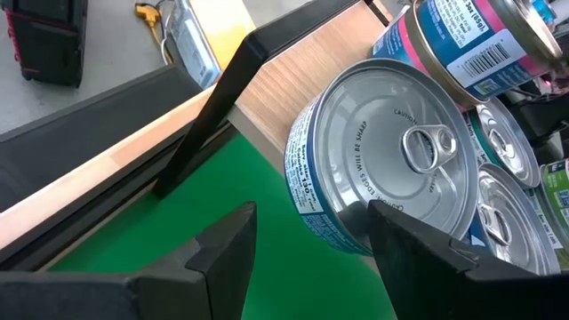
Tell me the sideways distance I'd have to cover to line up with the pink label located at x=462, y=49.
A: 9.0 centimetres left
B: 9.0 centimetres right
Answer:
B
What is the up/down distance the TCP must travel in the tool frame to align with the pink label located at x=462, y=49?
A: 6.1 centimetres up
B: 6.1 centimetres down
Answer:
A
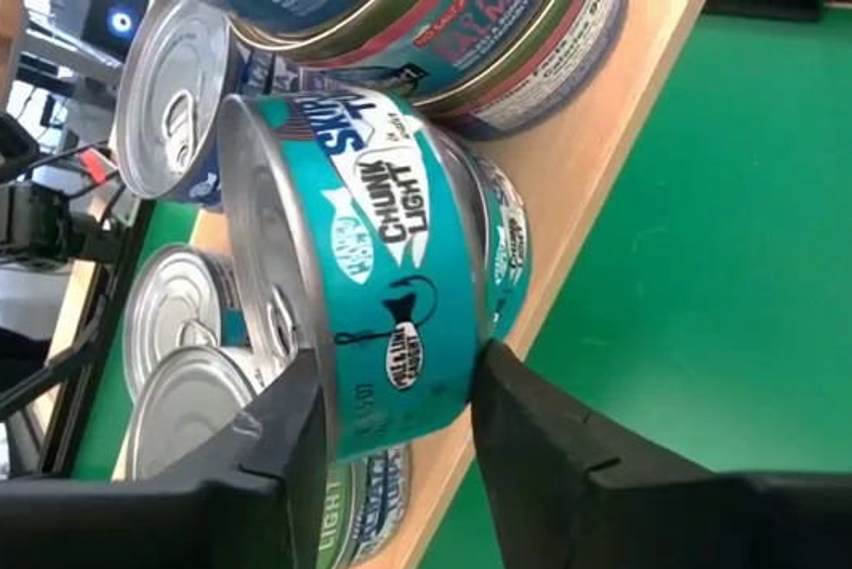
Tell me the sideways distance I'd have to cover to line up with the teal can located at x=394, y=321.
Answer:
0.4 centimetres left.
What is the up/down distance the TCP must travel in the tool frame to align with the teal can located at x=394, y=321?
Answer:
1.7 centimetres up.
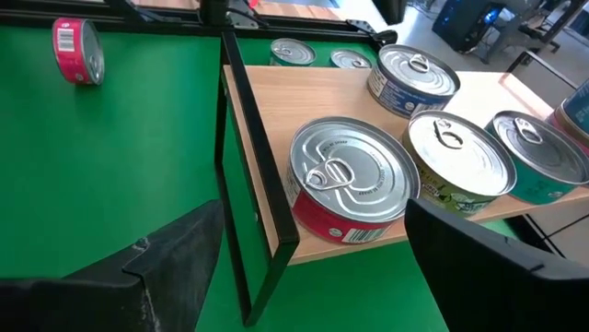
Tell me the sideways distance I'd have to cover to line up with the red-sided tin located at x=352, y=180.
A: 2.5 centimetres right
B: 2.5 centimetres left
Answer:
A
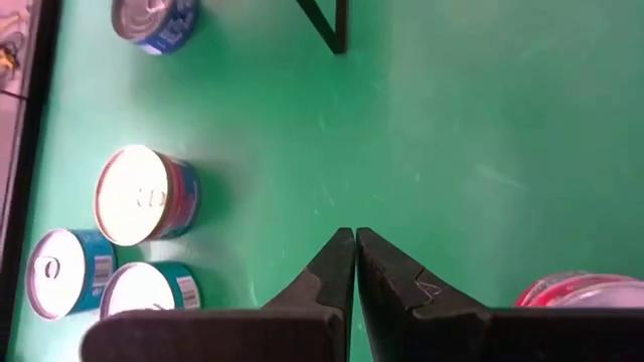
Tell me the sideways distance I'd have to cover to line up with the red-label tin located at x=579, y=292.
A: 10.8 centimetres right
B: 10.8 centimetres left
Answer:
A
